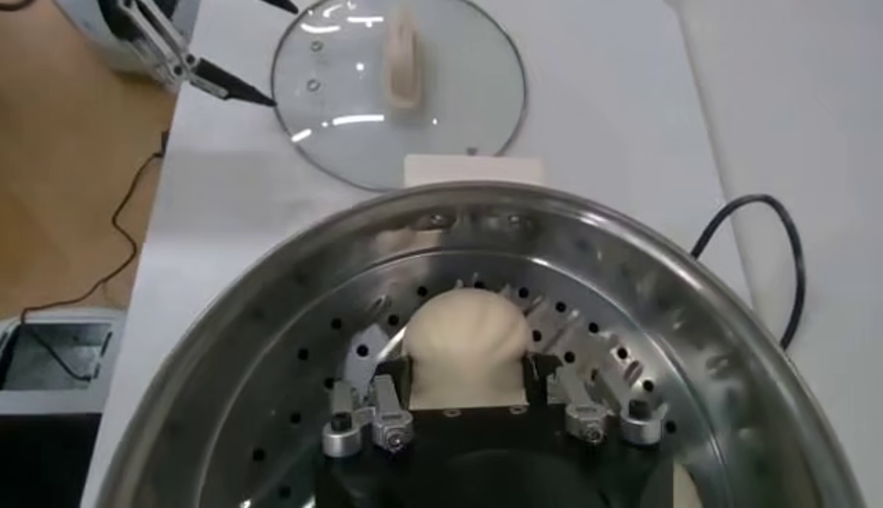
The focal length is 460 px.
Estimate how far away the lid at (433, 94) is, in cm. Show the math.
True span ≈ 27.5 cm
Edges: (273, 94), (526, 94)
Span in pixels = 526 - 273 = 253 px
Distance from the camera = focal length * true span / span in pixels = 460 * 27.5 / 253 = 50.0 cm
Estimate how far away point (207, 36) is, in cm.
51.0
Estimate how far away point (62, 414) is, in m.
0.774
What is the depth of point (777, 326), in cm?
42.9
